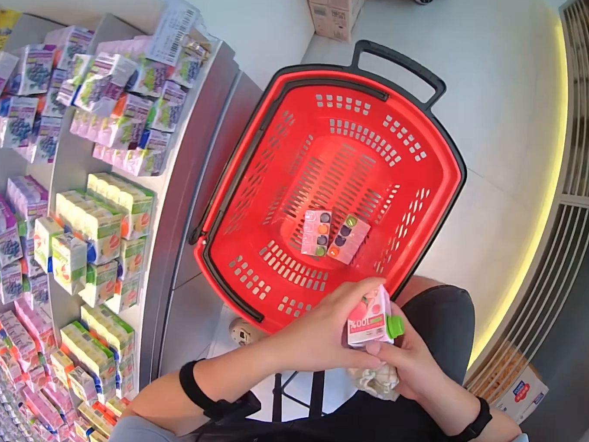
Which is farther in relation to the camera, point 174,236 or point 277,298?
point 277,298

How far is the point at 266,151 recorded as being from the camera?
515mm

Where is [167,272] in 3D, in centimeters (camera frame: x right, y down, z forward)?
(-24.4, 9.5, 46.5)

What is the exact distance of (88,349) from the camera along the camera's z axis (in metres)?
0.36

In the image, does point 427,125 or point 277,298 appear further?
point 277,298

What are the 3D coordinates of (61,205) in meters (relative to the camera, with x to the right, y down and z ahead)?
(-0.362, -0.033, 0.301)

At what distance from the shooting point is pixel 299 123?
565 mm

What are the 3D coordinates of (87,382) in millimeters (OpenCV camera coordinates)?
(-380, 290, 311)

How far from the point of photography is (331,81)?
42.3 cm

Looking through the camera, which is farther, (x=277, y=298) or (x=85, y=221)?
(x=277, y=298)

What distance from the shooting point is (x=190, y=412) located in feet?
0.80

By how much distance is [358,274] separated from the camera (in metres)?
0.69

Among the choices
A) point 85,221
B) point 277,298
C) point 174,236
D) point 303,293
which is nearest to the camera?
point 85,221

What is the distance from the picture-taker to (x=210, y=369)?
10.63 inches

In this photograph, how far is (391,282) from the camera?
0.44 m

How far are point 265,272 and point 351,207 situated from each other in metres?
0.32

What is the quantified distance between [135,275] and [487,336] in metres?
1.17

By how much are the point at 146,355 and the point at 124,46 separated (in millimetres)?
579

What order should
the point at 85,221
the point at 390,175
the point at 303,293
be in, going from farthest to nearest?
1. the point at 390,175
2. the point at 303,293
3. the point at 85,221

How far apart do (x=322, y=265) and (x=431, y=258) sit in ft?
1.27

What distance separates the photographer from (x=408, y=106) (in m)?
0.40

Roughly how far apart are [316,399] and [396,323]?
0.46m

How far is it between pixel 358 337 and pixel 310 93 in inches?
17.00
